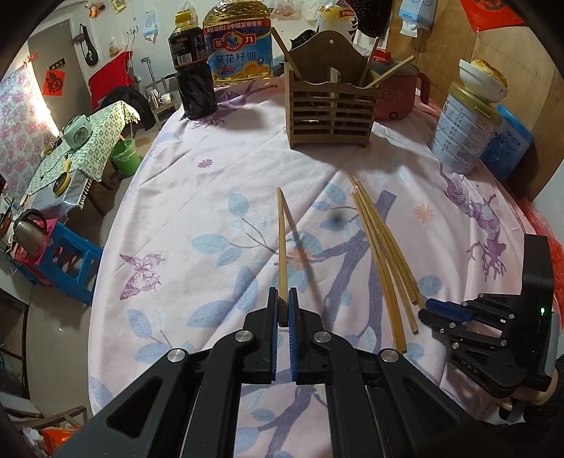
The real-world distance between the slatted wooden utensil holder @ 332,109 and the dark sauce bottle @ 192,70 is approximately 30.2 centimetres.
Comparing the floral pink cloth @ 197,219 and the dark sauce bottle @ 192,70, the more distant object is the dark sauce bottle.
The camera sees the red pot @ 400,95 at a depth of 32.4 centimetres.
